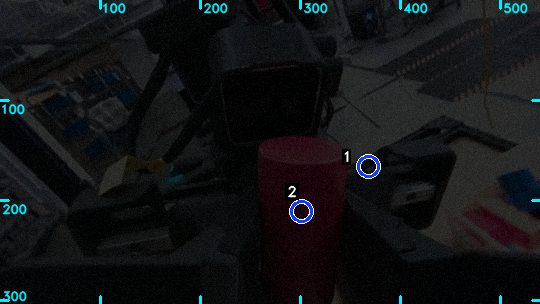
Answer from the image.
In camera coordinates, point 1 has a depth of 65 centimetres.
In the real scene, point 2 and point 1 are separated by 61 centimetres, point to point.
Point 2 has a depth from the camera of 8 centimetres.
